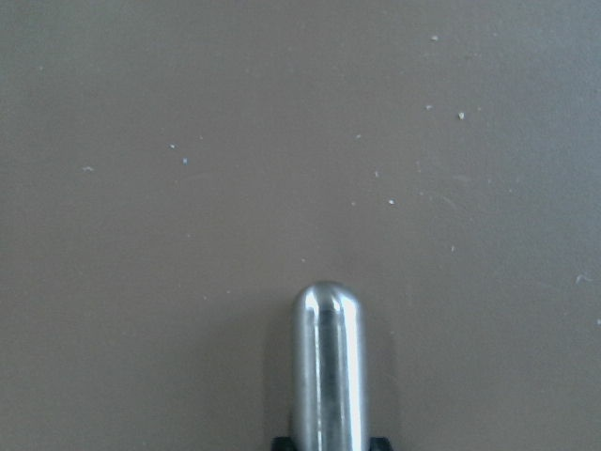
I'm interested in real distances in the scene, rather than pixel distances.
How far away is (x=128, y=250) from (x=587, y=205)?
167 millimetres

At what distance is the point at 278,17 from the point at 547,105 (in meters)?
0.104

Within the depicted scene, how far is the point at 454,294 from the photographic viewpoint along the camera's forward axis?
15.6cm

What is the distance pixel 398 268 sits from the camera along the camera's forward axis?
6.16 inches

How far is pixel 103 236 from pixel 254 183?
0.188ft

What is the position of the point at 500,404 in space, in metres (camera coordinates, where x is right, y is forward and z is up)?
(0.070, 0.154, -0.062)

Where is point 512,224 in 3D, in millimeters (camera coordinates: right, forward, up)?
(76, 158, 1)

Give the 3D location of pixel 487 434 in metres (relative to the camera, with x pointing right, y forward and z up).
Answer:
(0.066, 0.153, -0.073)

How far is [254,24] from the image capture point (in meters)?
0.162

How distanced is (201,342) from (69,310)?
0.048 metres

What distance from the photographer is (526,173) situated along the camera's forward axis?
0.159 metres

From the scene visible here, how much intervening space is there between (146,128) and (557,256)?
15.6cm

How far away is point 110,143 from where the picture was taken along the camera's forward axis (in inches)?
6.24

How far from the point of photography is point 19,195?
0.157m

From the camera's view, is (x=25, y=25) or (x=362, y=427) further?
(x=25, y=25)

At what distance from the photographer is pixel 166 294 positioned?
155 mm

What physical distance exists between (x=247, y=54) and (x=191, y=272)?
0.270 ft

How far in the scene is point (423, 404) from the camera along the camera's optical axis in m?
0.153

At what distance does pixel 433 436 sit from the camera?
153mm
